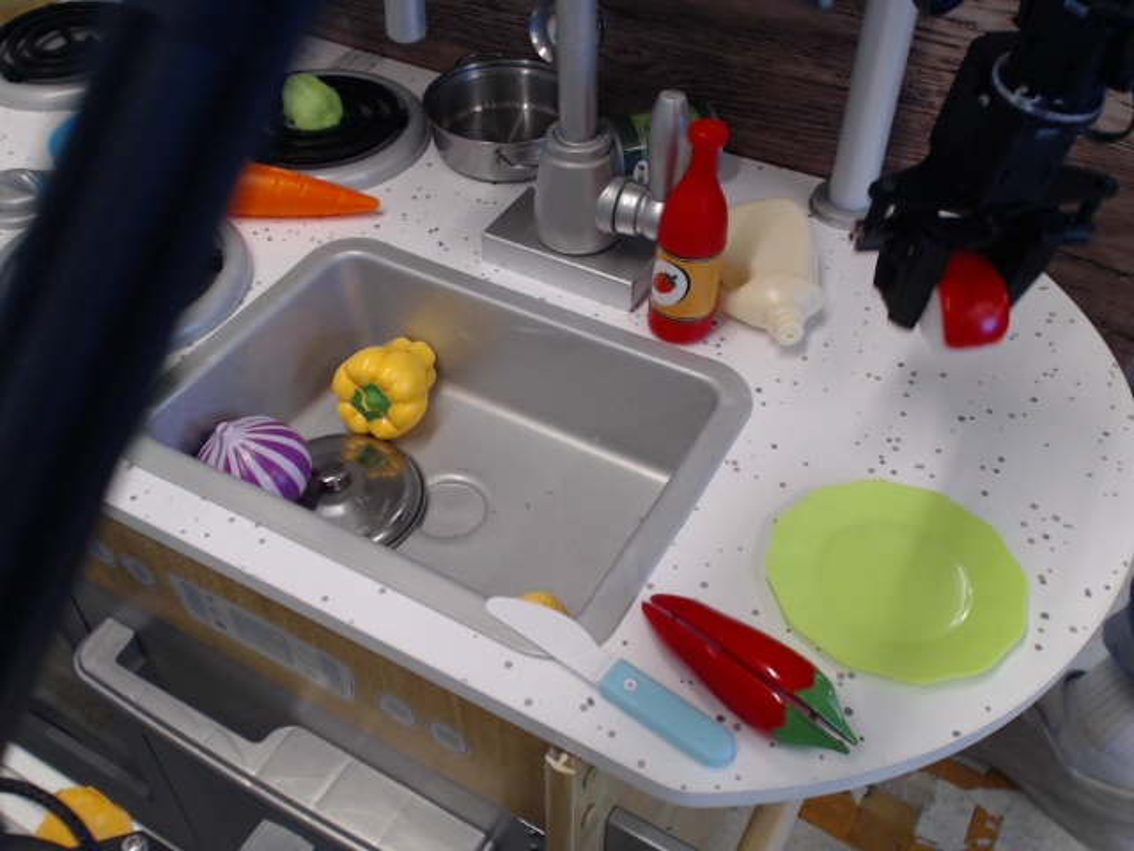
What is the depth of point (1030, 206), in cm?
40.8
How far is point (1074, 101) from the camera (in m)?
0.365
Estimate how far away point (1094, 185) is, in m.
0.420
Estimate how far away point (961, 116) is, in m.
0.409
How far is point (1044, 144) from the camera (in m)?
0.385
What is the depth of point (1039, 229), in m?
0.425
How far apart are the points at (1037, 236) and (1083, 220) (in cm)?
2.5
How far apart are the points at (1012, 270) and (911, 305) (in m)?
0.043
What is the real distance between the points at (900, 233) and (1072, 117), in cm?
7.3
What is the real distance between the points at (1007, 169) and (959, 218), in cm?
3.8
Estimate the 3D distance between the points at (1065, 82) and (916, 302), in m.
0.103
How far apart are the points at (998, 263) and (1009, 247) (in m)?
0.013
